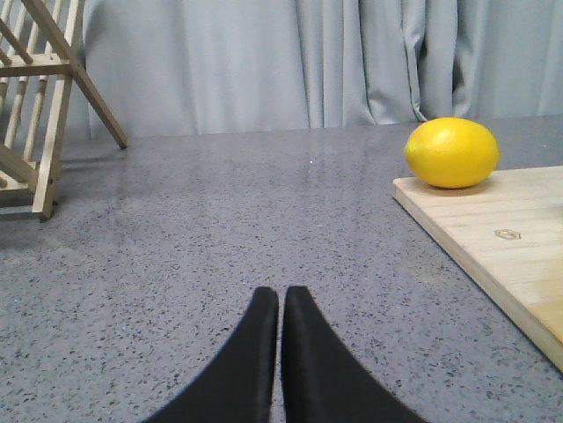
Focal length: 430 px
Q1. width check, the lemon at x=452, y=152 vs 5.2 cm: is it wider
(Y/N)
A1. Y

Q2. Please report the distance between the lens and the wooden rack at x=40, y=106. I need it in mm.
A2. The depth is 500 mm.

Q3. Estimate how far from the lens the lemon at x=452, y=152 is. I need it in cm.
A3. About 37.1 cm.

